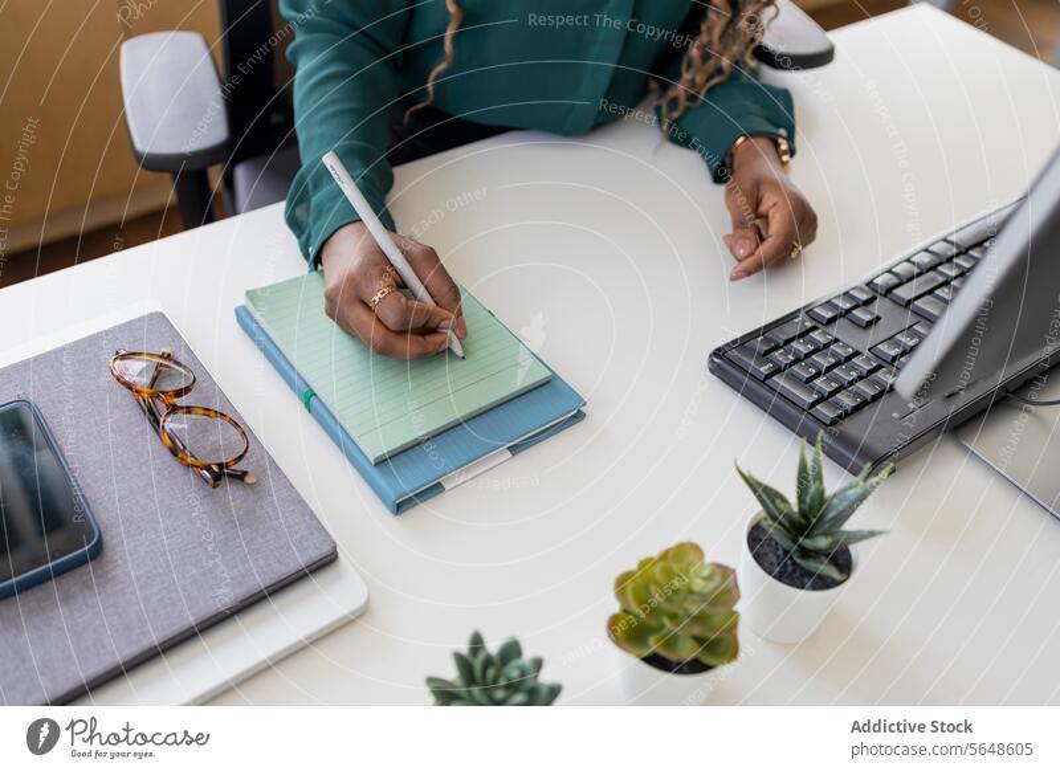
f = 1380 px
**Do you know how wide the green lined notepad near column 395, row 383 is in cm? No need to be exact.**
12 cm

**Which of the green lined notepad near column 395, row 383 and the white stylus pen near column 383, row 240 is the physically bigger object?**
The green lined notepad

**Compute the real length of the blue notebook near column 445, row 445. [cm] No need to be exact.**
22 cm

